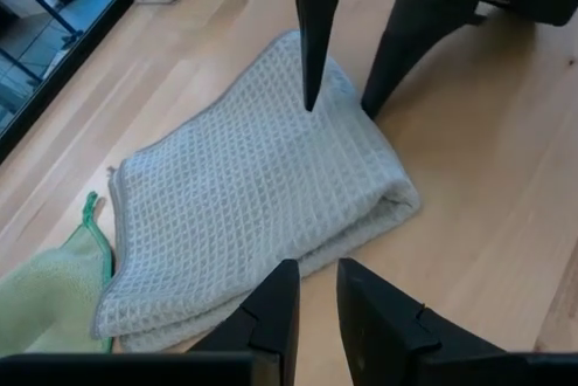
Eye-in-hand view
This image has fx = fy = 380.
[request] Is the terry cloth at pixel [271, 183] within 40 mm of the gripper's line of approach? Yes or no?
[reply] yes
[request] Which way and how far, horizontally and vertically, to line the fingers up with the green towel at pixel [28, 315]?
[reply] Needs 192 mm to the left and 108 mm down to point at the green towel.
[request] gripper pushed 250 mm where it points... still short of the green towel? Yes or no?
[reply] no
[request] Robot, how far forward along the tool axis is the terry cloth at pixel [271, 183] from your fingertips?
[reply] That'd be 145 mm.
